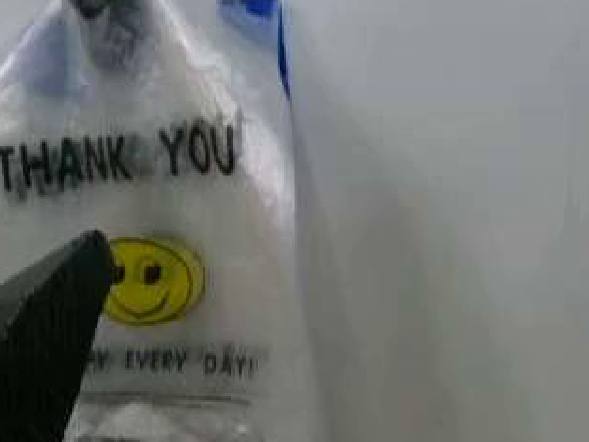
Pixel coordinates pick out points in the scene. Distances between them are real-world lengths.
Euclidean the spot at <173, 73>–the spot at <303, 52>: 12 centimeters
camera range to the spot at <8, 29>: 55 centimeters
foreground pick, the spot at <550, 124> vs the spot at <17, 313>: The spot at <17, 313>
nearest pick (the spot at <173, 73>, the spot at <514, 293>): The spot at <173, 73>
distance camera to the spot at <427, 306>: 60 centimeters
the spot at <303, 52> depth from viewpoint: 55 centimeters
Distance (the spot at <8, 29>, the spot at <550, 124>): 49 centimeters
